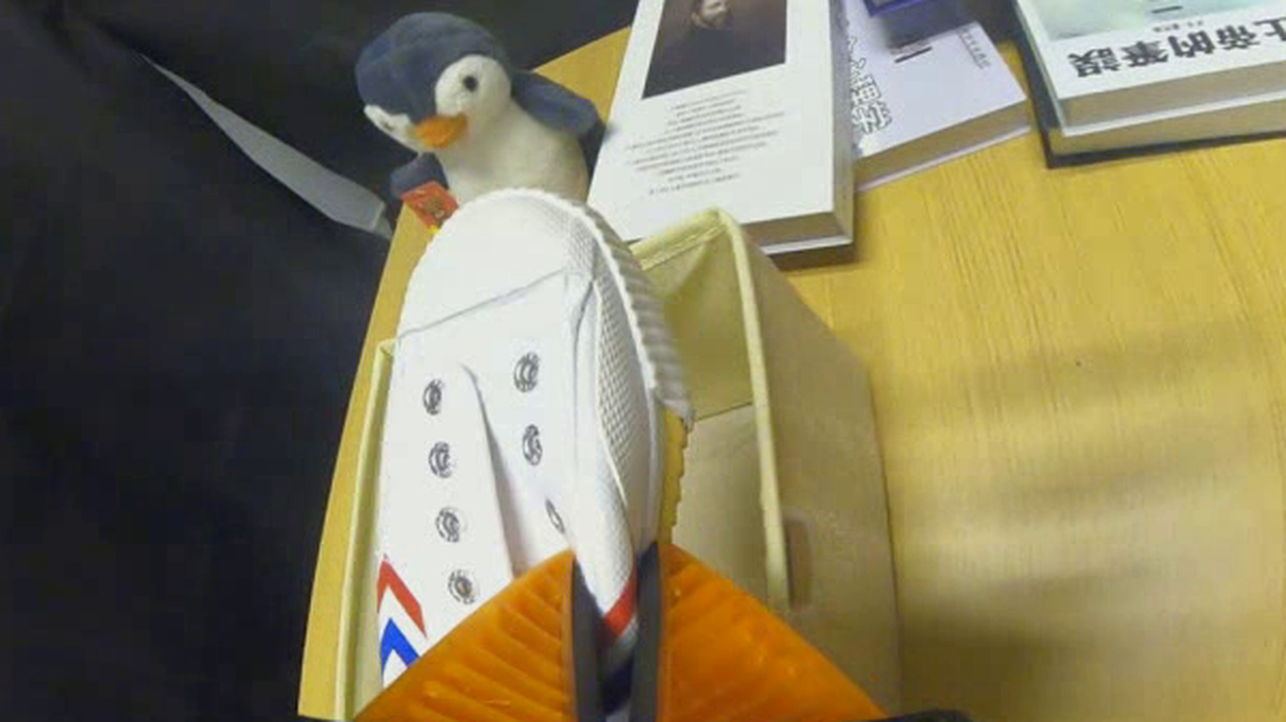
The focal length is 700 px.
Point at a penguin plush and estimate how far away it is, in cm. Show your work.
Position in the image: (496, 127)
Opposite edges: (371, 124), (577, 96)
Span in the image = √((577 - 371)² + (124 - 96)²) = 208 px
True span ≈ 14.6 cm
Depth = focal length · true span / span in the image = 700 · 14.6 / 208 = 49.1 cm
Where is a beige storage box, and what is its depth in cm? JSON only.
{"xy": [781, 517], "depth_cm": 17.9}
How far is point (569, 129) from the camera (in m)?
0.49
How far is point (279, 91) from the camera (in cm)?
91.1
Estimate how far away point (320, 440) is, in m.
0.96
